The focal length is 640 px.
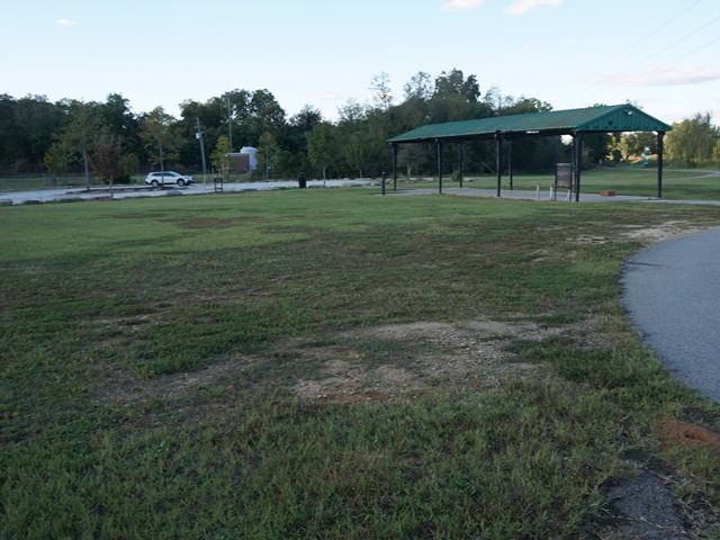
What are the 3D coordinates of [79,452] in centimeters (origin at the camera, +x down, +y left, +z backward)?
(106, 163, -373)

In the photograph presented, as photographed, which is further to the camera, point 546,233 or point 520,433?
point 546,233

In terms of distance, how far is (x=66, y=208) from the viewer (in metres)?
29.7

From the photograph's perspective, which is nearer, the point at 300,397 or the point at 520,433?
the point at 520,433

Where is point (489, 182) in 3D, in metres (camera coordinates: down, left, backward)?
(-6.66, -9.93, -48.94)

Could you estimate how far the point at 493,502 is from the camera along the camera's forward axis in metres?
3.11

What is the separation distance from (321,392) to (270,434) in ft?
2.68

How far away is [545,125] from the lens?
27.5m

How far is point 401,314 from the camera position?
707cm

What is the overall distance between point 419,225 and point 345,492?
47.2ft

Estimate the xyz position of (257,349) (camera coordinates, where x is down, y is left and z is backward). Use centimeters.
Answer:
(72, 93, -579)

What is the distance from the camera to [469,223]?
17.7m

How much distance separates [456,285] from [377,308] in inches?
70.7

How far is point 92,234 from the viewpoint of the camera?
16781 mm

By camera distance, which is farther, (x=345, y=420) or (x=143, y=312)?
(x=143, y=312)

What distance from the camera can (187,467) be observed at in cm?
351

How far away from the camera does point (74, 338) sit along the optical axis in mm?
6312

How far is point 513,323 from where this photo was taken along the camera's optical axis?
6.55 m

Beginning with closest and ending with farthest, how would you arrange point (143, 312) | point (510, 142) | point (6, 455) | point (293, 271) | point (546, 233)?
point (6, 455) < point (143, 312) < point (293, 271) < point (546, 233) < point (510, 142)

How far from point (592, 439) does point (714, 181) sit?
46.4 meters

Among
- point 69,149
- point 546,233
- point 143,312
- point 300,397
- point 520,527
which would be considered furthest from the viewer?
point 69,149

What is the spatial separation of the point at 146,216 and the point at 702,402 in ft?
71.9

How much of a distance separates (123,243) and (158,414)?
11.1m
